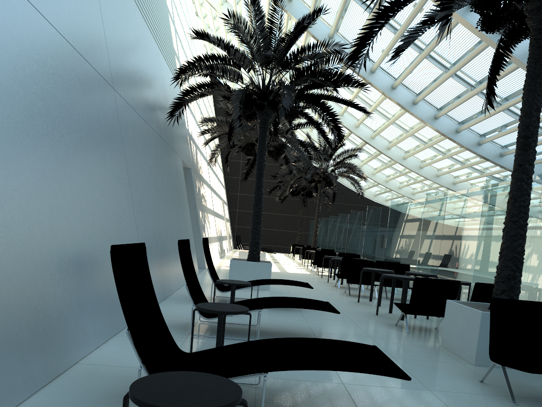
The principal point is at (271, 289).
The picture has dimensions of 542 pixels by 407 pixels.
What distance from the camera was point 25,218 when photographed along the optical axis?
359 cm

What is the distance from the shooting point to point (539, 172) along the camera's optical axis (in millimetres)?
17316

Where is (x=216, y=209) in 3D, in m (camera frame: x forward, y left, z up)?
(23.53, 2.77, 4.10)

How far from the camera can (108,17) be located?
698cm

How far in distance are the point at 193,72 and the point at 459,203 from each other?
6.36m

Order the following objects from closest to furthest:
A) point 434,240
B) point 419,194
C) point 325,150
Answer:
point 434,240 → point 325,150 → point 419,194

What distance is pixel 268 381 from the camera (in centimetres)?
415

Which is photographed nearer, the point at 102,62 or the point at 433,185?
the point at 102,62

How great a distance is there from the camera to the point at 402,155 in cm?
2305

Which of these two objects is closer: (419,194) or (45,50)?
(45,50)

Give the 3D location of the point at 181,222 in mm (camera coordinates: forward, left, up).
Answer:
(11350, 2207, 1650)

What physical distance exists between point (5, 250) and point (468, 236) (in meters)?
8.75

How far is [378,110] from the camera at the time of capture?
19878mm

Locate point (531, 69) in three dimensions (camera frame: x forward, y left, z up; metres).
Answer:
(5.62, -3.17, 2.68)

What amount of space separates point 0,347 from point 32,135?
6.25 ft

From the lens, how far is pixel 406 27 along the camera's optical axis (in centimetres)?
1303

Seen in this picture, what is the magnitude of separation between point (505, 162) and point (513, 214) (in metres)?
13.4

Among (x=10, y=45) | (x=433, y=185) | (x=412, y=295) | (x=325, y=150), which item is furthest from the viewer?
(x=433, y=185)

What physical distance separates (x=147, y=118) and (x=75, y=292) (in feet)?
18.6

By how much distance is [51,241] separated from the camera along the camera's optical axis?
3.99 meters

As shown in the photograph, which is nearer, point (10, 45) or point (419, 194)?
point (10, 45)

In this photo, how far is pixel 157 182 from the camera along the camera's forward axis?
9.09m

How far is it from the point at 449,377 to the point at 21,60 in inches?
196
